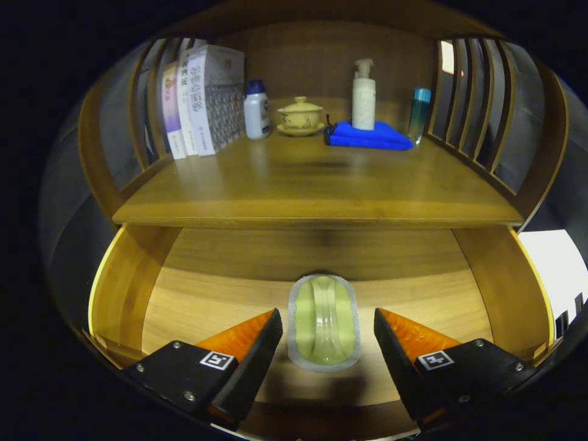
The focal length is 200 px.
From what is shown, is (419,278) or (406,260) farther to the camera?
(406,260)

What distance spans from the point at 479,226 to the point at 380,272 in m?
0.14

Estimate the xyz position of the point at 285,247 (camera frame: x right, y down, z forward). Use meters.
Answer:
(-0.013, 0.043, 0.284)

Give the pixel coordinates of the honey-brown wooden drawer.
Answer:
(120, 288)

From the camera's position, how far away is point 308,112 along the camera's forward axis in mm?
287

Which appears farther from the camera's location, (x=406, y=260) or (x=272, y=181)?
(x=406, y=260)

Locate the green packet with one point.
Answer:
(323, 322)

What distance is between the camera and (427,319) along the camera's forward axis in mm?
171

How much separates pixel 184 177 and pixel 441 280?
0.39 meters

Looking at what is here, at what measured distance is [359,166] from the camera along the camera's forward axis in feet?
0.74

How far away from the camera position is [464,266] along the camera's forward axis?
0.21m

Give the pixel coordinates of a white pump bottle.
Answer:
(363, 95)

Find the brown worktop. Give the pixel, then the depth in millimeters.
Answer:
(310,184), 196 millimeters

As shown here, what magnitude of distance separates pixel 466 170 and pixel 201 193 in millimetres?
374

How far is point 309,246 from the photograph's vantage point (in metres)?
0.28

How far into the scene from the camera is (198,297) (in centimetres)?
22.8

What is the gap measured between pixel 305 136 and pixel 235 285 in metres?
0.29

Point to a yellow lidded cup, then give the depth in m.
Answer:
(301, 115), 0.291 m

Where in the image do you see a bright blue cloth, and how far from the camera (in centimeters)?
[368,135], 27.3 centimeters

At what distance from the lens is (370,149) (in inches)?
10.72

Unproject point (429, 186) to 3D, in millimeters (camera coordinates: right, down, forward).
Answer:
(148, -46, 183)

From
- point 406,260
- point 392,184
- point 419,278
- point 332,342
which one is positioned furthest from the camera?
point 406,260

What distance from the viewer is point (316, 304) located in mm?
177
